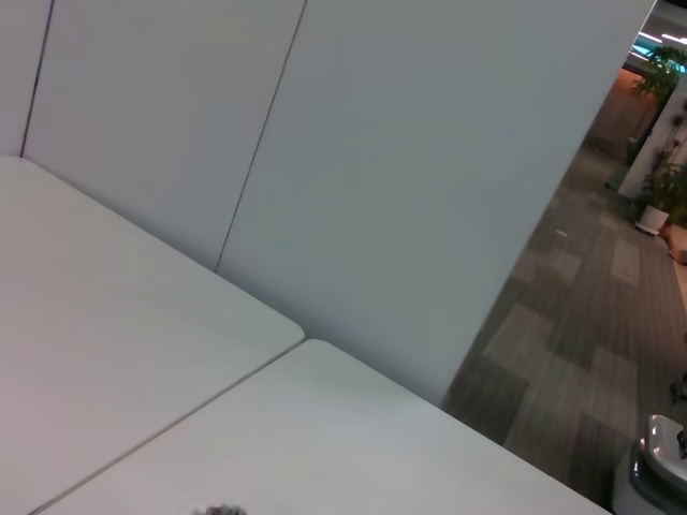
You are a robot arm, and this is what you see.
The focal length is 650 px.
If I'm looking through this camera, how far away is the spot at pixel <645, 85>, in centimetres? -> about 606.2 cm
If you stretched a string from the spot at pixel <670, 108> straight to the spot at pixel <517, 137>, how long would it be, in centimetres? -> about 602.0 cm
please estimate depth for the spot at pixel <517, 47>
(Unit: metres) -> about 0.736 m
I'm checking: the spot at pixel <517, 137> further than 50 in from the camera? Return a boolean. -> false
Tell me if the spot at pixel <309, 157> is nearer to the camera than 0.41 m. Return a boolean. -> false
